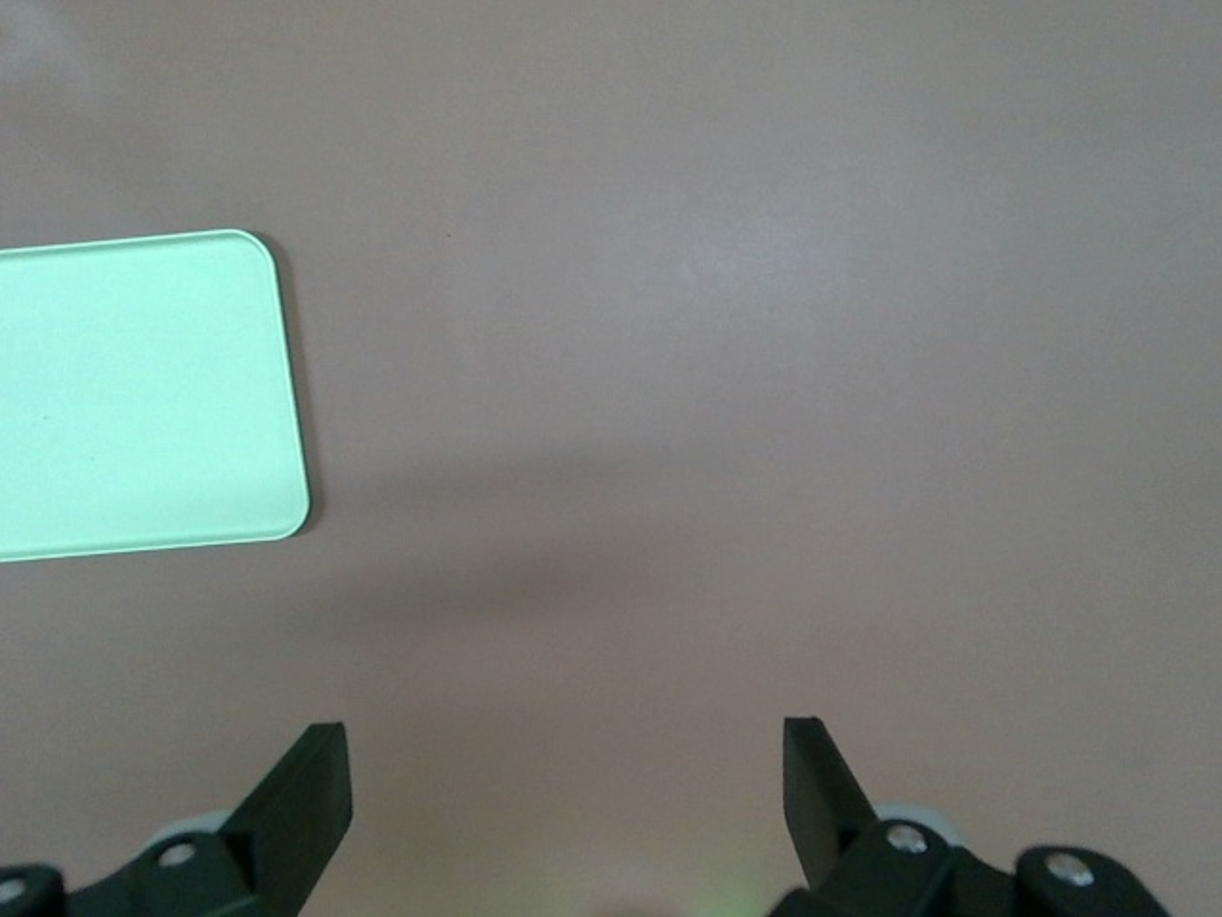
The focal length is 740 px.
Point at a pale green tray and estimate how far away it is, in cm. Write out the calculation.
Position in the image: (149, 434)
Edges: (131, 239), (156, 547)
Size in pixels = √((156 - 131)² + (547 - 239)²) = 309 px
Actual size ≈ 26.8 cm
Distance from the camera = focal length · actual size / size in pixels = 740 · 26.8 / 309 = 64.2 cm
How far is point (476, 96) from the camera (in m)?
0.598
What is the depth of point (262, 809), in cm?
11.5
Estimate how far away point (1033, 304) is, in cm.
61.7
